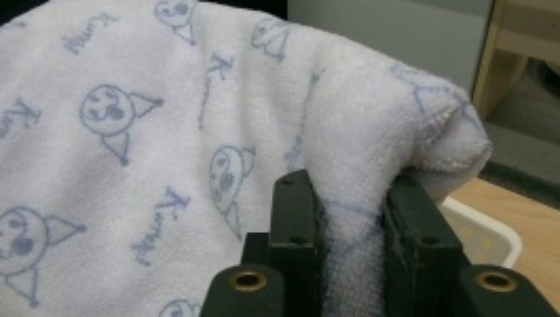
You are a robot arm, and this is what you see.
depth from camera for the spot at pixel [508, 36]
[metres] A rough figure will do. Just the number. 1.3
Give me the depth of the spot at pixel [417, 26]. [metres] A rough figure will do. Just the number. 1.4
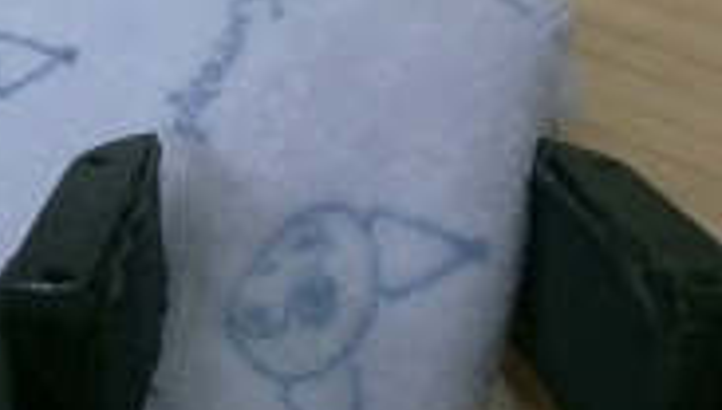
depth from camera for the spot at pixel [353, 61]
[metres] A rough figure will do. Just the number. 0.1
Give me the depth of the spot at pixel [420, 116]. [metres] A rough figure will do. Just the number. 0.1
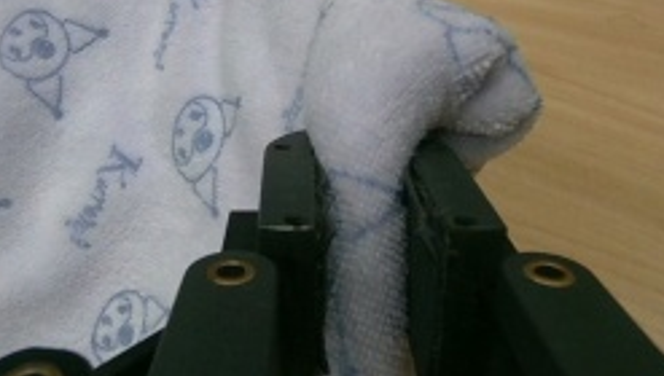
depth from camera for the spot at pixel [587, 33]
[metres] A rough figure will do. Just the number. 0.3
